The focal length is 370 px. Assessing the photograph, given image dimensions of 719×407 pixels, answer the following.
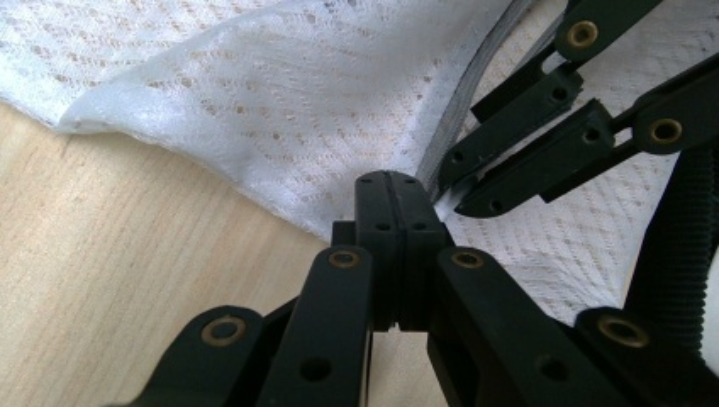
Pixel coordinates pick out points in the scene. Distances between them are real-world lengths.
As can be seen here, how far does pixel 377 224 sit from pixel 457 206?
43 mm

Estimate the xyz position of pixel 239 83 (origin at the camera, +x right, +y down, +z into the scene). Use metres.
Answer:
(-0.028, -0.028, 0.087)

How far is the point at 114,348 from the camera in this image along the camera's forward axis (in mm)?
95

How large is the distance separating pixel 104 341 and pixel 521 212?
126 millimetres

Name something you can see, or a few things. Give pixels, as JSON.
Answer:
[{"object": "white mesh bag", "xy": [280, 94]}]

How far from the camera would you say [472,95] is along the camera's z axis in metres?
0.119

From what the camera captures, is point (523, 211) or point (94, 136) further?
point (523, 211)

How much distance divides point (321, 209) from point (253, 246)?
0.022 metres

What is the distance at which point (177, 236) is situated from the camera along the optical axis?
0.329 feet

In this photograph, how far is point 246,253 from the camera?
10.4cm

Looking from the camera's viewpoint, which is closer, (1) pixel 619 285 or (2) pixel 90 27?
(2) pixel 90 27

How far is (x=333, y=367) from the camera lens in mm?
43

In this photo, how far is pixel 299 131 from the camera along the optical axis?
0.101 m

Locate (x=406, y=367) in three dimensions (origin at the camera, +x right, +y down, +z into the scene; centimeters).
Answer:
(1.4, 5.0, 11.1)

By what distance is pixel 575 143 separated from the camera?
0.080 meters

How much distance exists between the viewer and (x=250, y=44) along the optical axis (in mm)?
85

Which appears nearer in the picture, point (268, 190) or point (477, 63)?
point (268, 190)
